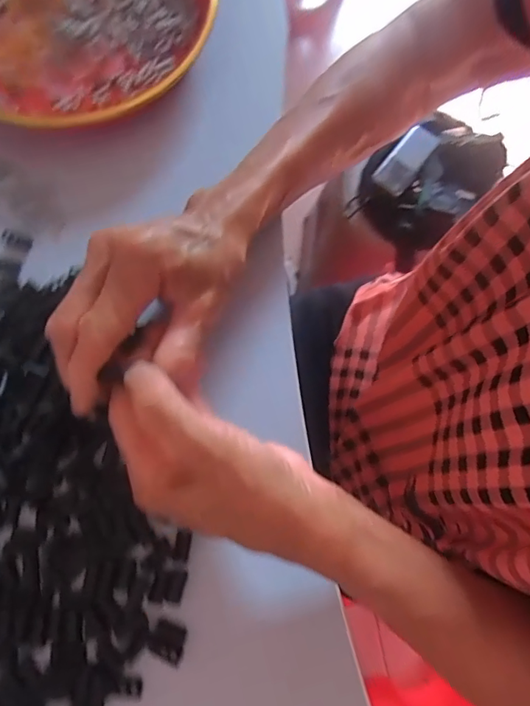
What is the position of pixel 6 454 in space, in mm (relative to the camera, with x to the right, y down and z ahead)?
(-154, 61, 274)

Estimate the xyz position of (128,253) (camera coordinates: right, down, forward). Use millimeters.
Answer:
(-65, -46, 228)

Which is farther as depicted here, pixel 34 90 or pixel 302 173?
pixel 34 90

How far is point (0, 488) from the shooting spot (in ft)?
0.88

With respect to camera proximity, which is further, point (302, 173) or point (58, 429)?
point (302, 173)

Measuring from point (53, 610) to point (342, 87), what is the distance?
1.206ft

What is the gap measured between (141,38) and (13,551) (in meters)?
0.37

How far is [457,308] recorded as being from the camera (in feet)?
1.03

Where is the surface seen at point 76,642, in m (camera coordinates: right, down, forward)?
(-0.104, 0.159, 0.249)

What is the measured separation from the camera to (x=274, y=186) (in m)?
0.30

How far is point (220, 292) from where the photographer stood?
261 mm

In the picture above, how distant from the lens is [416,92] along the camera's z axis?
359 mm

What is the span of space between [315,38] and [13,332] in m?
1.40

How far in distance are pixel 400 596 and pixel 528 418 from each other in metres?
0.10

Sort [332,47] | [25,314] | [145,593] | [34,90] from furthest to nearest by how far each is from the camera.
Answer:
[332,47], [34,90], [25,314], [145,593]

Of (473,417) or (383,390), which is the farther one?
(383,390)

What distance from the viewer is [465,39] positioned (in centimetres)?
32.8

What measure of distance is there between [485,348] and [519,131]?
675 millimetres

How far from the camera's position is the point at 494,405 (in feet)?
0.81

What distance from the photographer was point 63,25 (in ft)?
1.20

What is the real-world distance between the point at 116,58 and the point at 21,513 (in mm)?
331

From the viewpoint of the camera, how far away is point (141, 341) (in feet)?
0.81

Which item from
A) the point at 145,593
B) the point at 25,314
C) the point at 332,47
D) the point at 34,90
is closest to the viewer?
the point at 145,593
